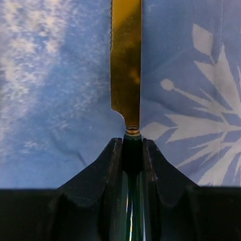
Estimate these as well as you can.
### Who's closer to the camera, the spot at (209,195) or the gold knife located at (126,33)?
The spot at (209,195).

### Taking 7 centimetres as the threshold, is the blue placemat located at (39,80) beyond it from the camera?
Yep.

